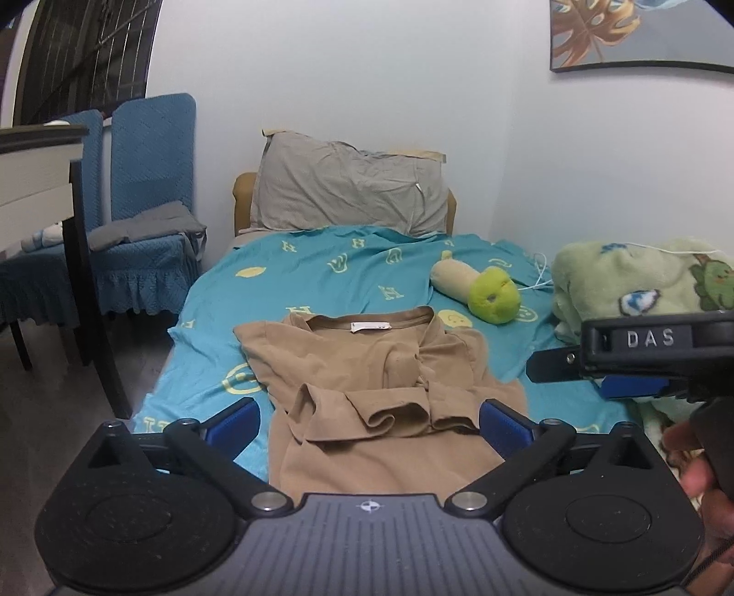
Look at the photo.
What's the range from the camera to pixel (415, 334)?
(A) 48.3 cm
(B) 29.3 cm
A
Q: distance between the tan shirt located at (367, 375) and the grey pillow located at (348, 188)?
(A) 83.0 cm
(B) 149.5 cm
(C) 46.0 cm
A
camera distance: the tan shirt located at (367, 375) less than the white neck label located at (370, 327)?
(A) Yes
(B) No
A
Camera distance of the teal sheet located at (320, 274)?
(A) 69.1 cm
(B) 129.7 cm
A
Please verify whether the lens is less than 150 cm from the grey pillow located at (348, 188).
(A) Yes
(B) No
A
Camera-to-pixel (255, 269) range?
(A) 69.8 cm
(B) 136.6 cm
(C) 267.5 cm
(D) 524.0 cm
A
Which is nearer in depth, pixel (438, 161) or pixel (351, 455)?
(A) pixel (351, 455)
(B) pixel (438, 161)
A
